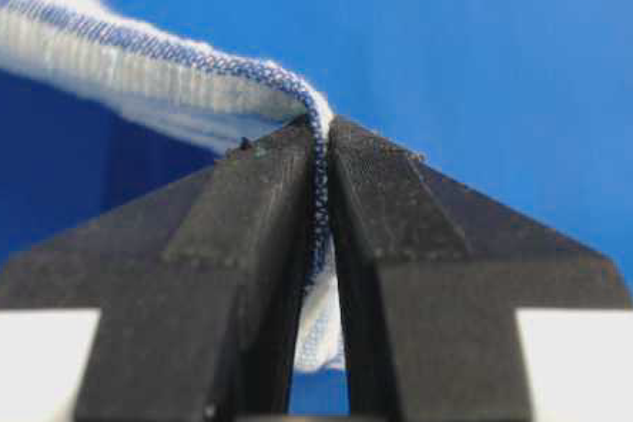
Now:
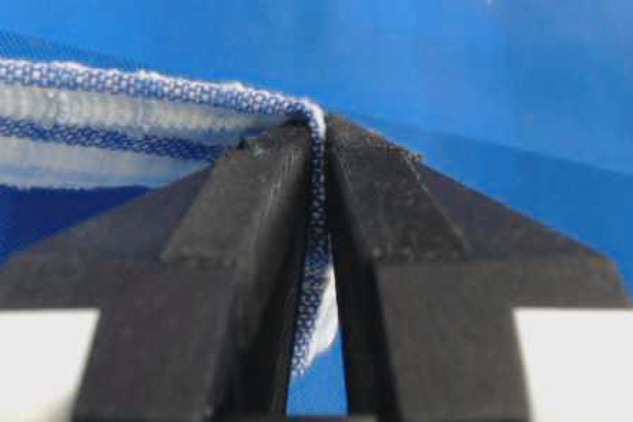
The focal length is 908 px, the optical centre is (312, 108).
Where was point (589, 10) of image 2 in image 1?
out of view
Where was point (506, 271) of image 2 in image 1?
on the gripper
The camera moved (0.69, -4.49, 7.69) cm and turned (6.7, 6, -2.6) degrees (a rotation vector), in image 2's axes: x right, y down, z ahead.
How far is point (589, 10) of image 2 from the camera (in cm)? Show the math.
Match in image 1: out of view, so can't triangulate
Depth ~ 36.8 cm
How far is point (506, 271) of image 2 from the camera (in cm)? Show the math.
Match in image 1: it moves with the camera, so can't triangulate
Depth ~ 7.8 cm
